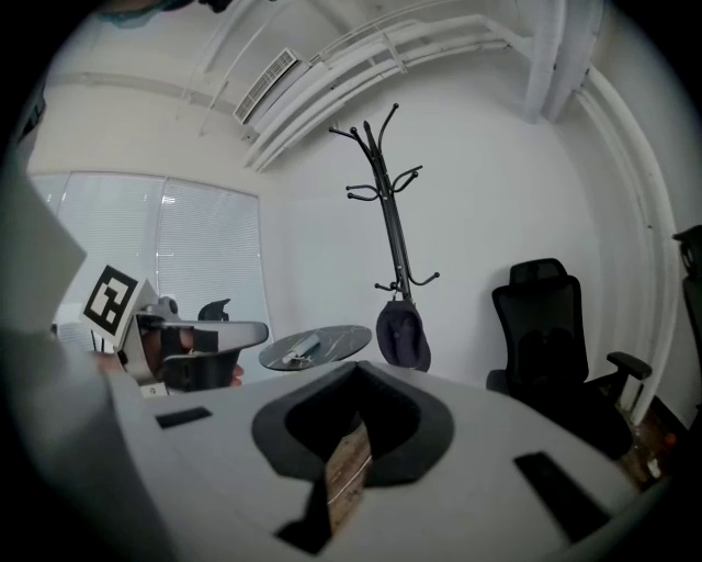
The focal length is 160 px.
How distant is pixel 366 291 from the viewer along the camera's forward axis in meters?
1.291

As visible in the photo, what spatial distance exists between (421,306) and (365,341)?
45.3 cm

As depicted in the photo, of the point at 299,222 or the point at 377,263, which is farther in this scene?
the point at 299,222

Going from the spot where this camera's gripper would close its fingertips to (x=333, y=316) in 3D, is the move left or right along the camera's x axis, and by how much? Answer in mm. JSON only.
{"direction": "left", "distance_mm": 170}

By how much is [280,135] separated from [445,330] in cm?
224.8

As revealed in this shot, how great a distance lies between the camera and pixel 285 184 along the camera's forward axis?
69.14 inches

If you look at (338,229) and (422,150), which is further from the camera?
(338,229)

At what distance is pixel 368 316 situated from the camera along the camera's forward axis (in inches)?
51.12

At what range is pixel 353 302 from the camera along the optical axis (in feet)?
4.472

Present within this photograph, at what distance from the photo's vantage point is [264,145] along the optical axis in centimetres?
140.7

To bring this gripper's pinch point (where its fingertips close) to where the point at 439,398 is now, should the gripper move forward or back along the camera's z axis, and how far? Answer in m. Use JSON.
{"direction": "back", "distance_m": 0.055}

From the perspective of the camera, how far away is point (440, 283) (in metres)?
0.999

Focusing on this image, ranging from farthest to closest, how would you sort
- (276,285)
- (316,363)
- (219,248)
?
1. (276,285)
2. (219,248)
3. (316,363)

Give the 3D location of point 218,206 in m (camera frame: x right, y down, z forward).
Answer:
(-1.361, -0.734, 1.329)

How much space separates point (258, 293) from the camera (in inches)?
61.58

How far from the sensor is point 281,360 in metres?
0.810

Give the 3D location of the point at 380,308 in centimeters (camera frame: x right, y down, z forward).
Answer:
(20.4, 22.6, 124.2)

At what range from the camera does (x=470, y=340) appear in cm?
90.4

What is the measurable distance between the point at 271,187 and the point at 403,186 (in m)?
1.909

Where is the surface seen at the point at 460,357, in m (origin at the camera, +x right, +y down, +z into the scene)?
(0.717, 0.524, 0.942)

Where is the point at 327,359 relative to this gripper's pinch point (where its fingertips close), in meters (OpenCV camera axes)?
(-0.124, 0.354, 0.681)

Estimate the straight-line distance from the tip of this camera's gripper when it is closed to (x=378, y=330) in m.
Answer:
0.367

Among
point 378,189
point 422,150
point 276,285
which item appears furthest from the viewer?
point 276,285

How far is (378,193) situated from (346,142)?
1260mm

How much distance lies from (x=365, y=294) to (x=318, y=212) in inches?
35.29

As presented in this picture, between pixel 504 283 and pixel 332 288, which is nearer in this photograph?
pixel 504 283

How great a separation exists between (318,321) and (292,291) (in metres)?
0.458
